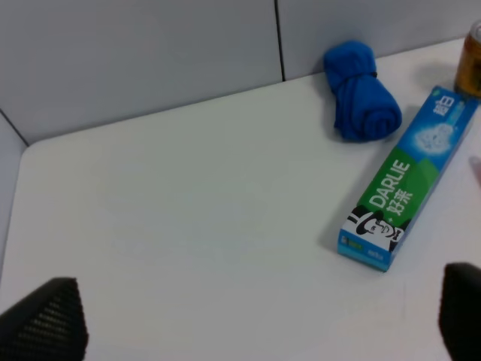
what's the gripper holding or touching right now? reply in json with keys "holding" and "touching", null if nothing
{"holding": null, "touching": null}
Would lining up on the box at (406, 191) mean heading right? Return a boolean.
true
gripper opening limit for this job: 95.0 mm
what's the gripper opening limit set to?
95.0 mm
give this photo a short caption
a few items on a white table
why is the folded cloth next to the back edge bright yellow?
the cloth is actually blue, not yellow.
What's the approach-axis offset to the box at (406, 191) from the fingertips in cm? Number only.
33.4
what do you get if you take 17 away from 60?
60 minus 17 is 43.
